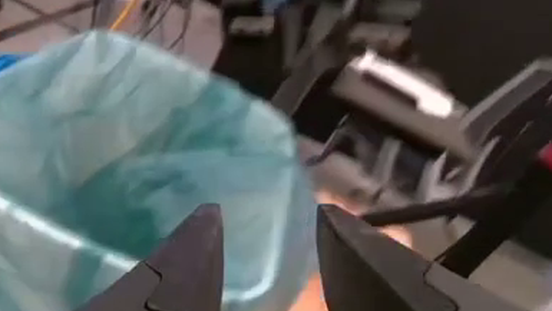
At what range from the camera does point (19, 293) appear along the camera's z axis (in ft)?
0.677

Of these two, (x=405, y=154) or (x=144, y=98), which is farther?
(x=405, y=154)

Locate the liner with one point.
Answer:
(99, 155)

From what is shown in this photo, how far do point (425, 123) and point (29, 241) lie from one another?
39.37 inches

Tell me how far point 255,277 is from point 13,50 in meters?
2.456

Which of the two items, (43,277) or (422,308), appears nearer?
(422,308)

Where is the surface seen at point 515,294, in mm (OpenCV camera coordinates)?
(1227, 717, 2527)

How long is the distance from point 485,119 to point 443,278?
1773 mm

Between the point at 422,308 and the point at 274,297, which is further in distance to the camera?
the point at 274,297

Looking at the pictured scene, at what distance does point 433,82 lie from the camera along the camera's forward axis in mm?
1397

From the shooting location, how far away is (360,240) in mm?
86

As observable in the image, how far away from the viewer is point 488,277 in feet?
8.330

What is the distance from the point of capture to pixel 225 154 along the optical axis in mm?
342

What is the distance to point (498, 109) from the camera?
65.40 inches

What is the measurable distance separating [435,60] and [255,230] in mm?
2354

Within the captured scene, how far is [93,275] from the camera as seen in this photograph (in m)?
0.203

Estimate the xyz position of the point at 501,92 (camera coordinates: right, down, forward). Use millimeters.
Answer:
(746, -212, 1618)

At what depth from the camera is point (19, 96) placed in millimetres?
267
